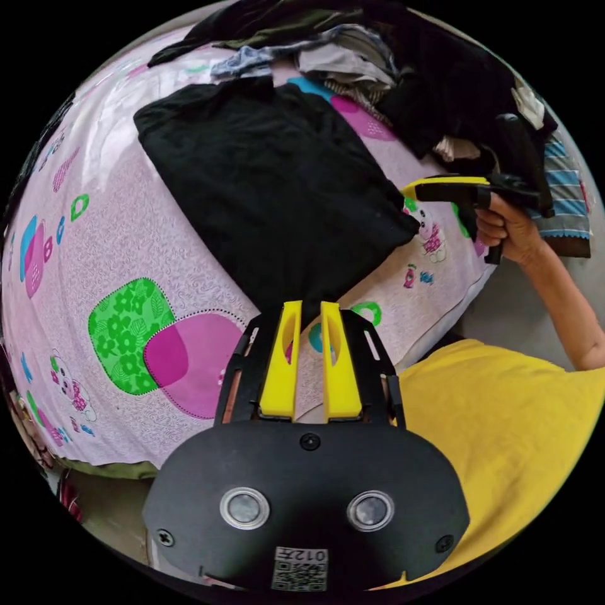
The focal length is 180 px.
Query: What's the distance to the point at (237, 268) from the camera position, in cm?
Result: 20.9 centimetres.
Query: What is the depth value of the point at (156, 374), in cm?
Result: 19.1 centimetres.
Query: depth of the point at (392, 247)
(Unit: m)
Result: 0.257 metres.
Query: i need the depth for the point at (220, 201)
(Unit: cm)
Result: 19.0 centimetres.
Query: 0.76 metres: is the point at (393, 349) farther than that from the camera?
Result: Nope.
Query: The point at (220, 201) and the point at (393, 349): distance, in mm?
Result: 368 millimetres.
